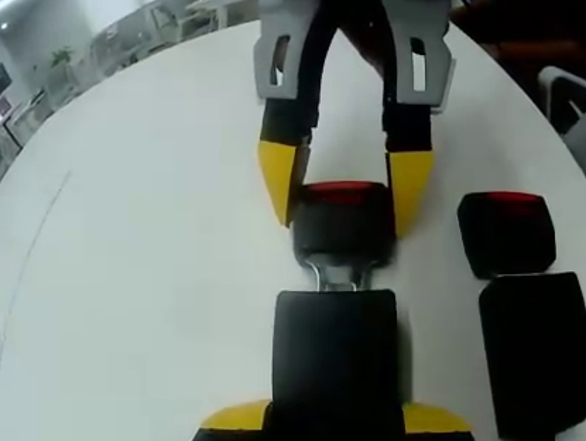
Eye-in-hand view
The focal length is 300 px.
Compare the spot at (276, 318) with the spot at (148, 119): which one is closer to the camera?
Pretty sure it's the spot at (276, 318).
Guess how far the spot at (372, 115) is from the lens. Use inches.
About 9.2 in from the camera.
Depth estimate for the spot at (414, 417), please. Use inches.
It's roughly 3.0 in from the lens.
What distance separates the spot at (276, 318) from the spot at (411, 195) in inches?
They're about 3.5 in apart.
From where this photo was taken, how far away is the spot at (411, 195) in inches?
Its depth is about 5.6 in.
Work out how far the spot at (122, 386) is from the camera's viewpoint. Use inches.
The spot at (122, 386) sits about 5.5 in away.
